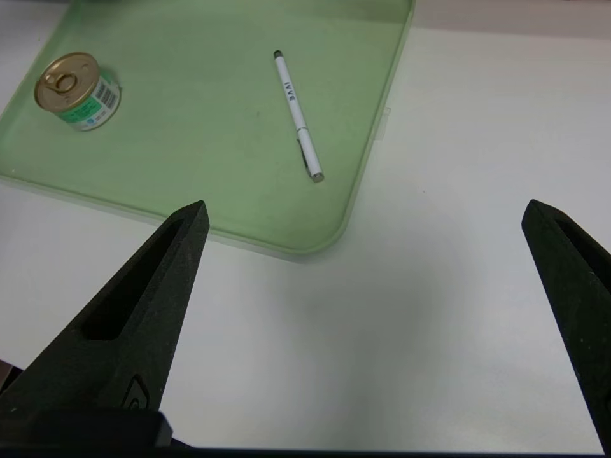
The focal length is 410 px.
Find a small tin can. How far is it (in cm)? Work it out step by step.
Location: (77, 93)
Opposite edges: (49, 64), (105, 121)
Apparent size = √((105 - 49)² + (121 - 64)²) = 80 px
True size ≈ 7.3 cm
Distance = focal length · true size / apparent size = 410 · 7.3 / 80 = 37.4 cm
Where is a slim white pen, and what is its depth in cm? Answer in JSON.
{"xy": [303, 137], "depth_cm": 32.8}
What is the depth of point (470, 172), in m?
0.300
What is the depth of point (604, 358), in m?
0.078
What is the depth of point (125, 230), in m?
0.349
